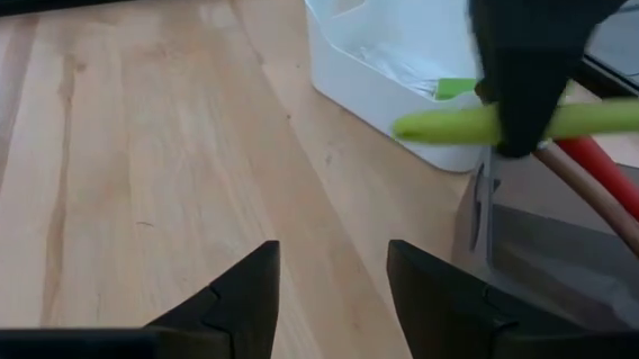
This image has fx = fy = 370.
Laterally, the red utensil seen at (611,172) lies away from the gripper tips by 0.16 meters right.
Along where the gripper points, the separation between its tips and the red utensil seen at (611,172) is 0.09 meters.
